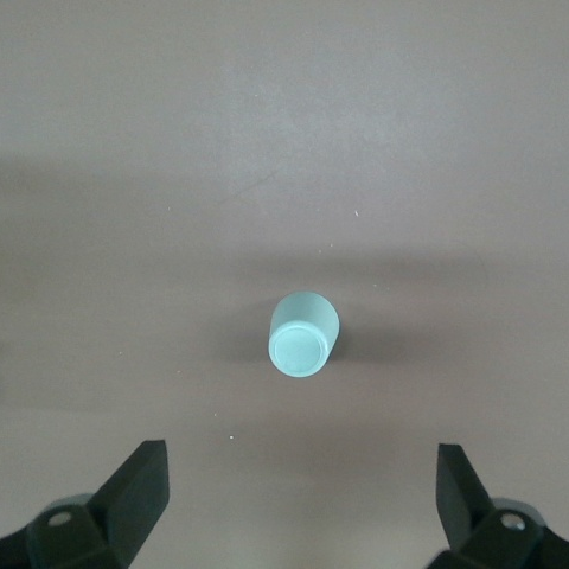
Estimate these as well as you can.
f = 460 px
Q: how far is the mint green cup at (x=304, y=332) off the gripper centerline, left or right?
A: It comes to 1.7 cm left.
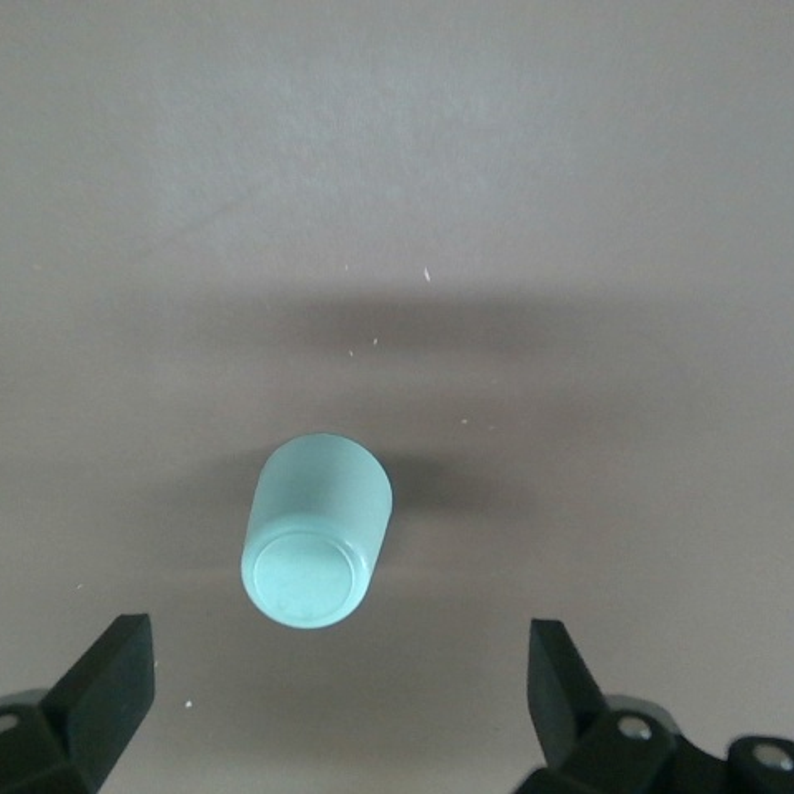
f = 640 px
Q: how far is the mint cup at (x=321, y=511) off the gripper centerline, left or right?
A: It comes to 1.8 cm left.
